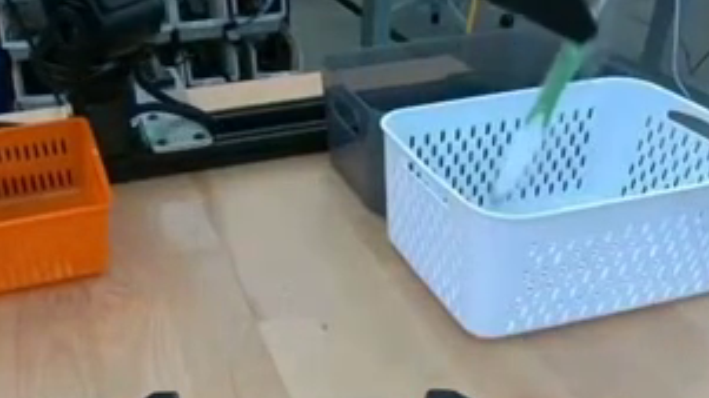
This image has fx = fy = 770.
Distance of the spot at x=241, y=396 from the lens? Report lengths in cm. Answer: 38.6 cm
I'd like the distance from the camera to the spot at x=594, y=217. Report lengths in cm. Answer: 40.5 cm
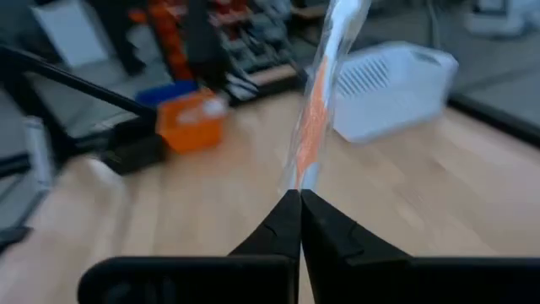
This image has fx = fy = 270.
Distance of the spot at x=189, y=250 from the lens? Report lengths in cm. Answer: 32.2 cm
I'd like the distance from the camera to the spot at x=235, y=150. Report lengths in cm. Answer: 48.4 cm
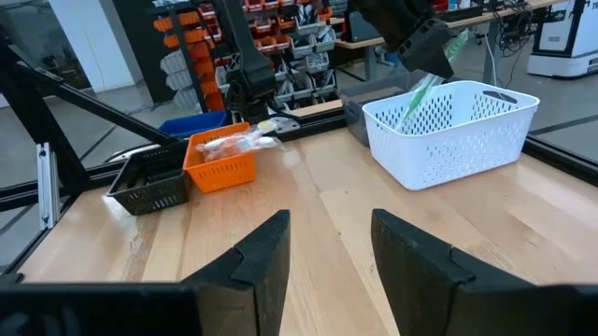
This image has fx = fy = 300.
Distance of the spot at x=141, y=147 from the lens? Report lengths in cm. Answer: 71.9 cm
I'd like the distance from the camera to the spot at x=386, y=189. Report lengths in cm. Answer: 41.4 cm
